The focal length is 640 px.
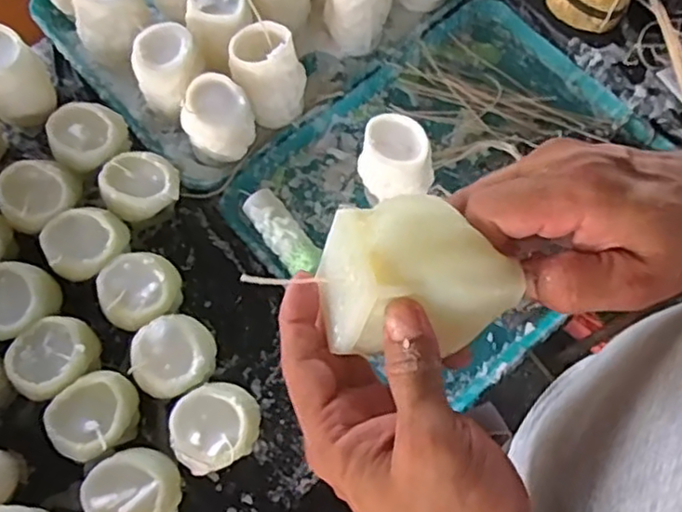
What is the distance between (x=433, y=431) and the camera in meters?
0.252

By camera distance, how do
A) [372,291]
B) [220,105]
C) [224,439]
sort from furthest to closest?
[220,105] → [224,439] → [372,291]

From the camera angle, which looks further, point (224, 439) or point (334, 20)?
point (334, 20)

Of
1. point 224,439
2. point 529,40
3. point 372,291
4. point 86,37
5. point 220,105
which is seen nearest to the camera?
point 372,291

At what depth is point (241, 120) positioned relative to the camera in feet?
2.099

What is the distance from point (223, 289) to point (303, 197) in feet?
0.444

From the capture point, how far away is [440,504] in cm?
24.9

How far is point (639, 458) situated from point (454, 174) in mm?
502

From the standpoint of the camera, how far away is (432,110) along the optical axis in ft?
2.461

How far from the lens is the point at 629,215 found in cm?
26.7

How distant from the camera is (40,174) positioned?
634mm

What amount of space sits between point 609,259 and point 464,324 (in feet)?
0.222

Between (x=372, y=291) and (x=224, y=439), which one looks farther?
(x=224, y=439)

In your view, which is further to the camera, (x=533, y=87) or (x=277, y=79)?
(x=533, y=87)

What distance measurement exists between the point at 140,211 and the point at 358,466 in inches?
17.75

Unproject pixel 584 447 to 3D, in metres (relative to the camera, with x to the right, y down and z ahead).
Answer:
(0.110, 0.086, 0.292)

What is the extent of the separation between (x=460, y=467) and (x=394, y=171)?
0.411 meters

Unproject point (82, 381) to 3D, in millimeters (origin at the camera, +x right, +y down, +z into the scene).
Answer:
(-229, 111, 563)

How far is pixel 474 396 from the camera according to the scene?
2.035ft

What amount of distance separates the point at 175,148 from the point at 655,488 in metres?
0.599

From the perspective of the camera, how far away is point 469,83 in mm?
753

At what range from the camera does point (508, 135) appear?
733mm

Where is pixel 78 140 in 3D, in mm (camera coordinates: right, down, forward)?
(-267, -118, 651)
